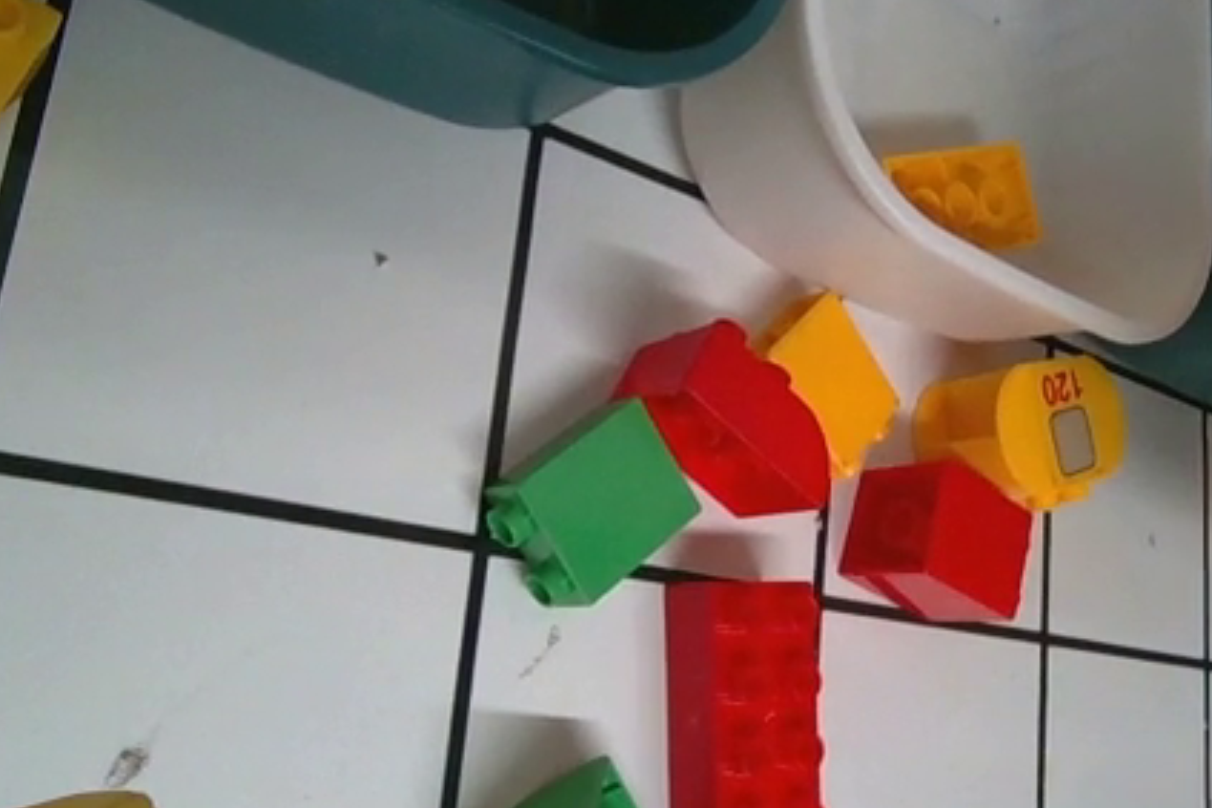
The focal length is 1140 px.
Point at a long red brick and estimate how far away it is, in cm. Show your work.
Position in the image: (743, 714)
Endpoints: (670, 724), (819, 721)
Apparent span = √((819 − 670)² + (724 − 721)²) = 149 px
Actual span ≈ 3.6 cm
Distance = focal length × actual span / apparent span = 1140 × 3.6 / 149 = 27.5 cm
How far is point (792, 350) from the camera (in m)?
0.289
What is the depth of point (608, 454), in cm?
25.1
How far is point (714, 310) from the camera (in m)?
0.295
